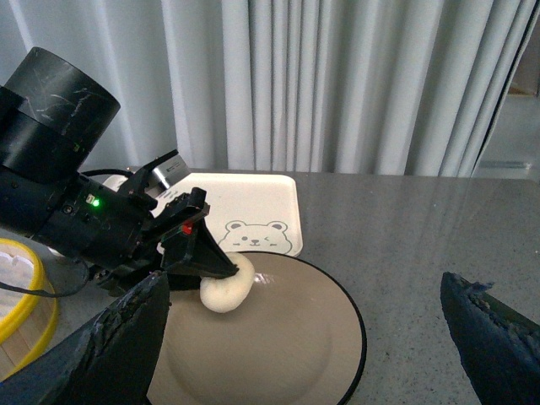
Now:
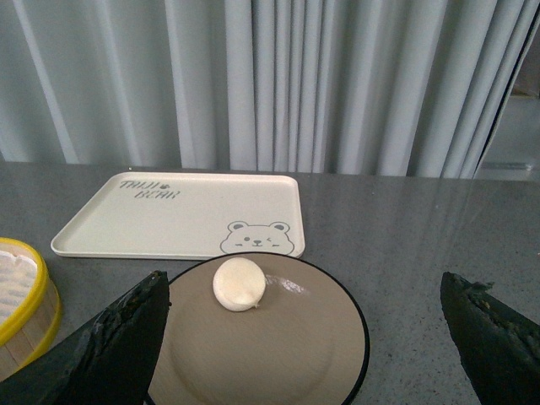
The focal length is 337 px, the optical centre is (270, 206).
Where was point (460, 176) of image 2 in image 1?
[458, 175]
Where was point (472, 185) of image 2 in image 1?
[470, 183]
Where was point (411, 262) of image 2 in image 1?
[409, 261]
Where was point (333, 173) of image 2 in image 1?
[331, 172]
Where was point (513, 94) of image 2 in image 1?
[511, 92]
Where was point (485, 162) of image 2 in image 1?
[483, 161]
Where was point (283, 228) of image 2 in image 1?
[281, 227]
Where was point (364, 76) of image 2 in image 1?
[361, 75]
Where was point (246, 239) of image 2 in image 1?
[244, 238]
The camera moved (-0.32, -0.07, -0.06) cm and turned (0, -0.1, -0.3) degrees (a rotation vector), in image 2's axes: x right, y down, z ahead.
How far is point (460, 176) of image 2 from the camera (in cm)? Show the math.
Match in image 1: (458, 175)
Lens distortion: small
With the camera's turn undone = (458, 175) rotated by (0, 0.1, 0.3) degrees = (459, 176)
Disparity in x = 459 − 460 = -1 px, too small to triangulate
Depth by eye ≈ 75.0 cm
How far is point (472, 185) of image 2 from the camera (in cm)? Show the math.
Match in image 1: (470, 183)
Lens distortion: small
With the camera's turn undone = (470, 183) rotated by (0, 0.1, 0.3) degrees = (471, 184)
Disparity in x = 471 − 472 = -1 px, too small to triangulate
Depth by eye ≈ 72.0 cm
